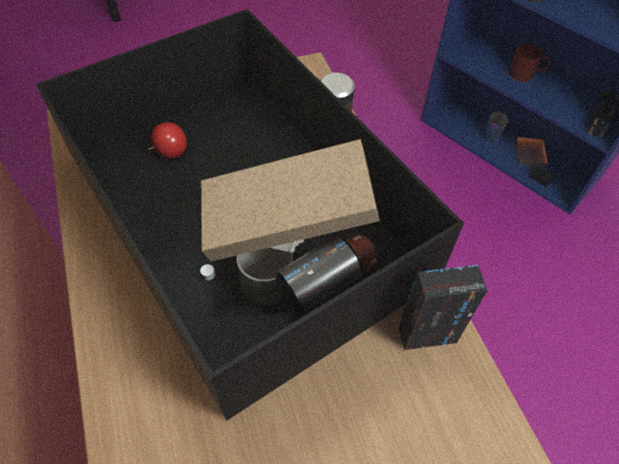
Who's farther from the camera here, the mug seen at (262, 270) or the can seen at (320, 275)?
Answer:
mug
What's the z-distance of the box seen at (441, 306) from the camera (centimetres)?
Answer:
71.6
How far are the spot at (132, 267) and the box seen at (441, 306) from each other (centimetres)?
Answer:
50.7
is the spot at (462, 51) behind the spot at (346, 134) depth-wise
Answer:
Yep.
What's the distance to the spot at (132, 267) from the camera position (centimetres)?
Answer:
90.8
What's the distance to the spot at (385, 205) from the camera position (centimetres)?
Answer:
92.1
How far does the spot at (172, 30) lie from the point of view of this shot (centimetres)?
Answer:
229.6
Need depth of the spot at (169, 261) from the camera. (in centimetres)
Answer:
91.3
